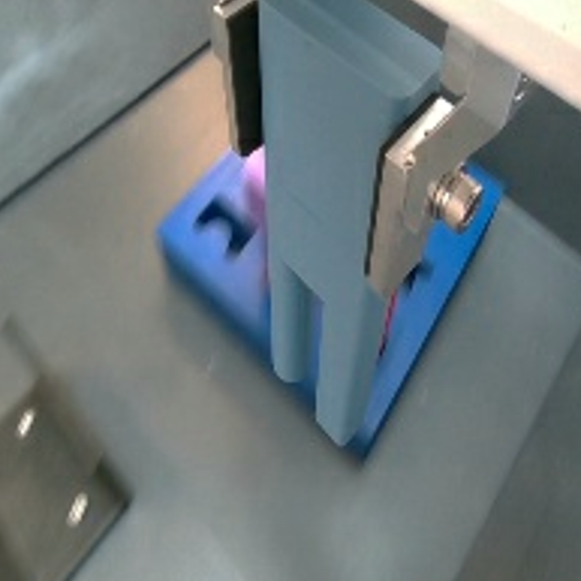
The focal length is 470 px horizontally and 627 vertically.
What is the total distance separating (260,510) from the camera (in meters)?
0.368

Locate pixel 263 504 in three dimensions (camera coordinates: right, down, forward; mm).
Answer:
(-21, 126, 369)

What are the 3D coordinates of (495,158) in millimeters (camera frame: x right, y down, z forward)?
(215, -104, 485)

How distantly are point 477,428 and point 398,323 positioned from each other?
3.88 inches

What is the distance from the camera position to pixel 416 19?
1.578 ft

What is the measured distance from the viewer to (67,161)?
0.519 meters

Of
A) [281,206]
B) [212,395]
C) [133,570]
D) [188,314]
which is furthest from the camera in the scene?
[188,314]

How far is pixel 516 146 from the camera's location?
46.7 centimetres

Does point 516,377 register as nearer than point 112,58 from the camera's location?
Yes

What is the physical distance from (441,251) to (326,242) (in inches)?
11.31

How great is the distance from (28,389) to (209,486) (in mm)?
169

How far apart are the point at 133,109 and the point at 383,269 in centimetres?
50.4

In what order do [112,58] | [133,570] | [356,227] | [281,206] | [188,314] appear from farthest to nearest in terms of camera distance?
1. [112,58]
2. [188,314]
3. [133,570]
4. [281,206]
5. [356,227]

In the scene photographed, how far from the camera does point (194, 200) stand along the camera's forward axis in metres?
0.429

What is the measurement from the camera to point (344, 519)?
364mm

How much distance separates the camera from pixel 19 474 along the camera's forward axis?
373mm

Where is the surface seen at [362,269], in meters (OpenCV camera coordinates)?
(0.021, -0.005, 0.135)

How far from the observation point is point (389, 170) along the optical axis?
0.103 m

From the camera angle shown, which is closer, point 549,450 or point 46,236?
point 549,450

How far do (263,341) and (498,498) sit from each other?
0.206 meters

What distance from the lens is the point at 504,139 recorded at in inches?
18.60

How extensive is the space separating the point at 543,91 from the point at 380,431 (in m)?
0.286

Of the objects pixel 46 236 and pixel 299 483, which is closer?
pixel 299 483
